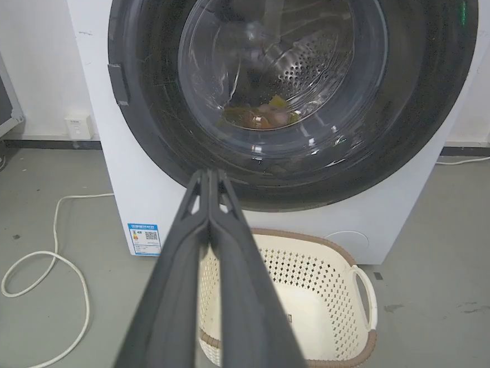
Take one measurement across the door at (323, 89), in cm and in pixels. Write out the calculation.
True size ≈ 48.8 cm
Endpoints: (113, 89), (460, 89)
Apparent size = 460 - 113 = 347 px
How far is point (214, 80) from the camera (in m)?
0.457
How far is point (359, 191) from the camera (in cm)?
46.3
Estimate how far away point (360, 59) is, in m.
0.414
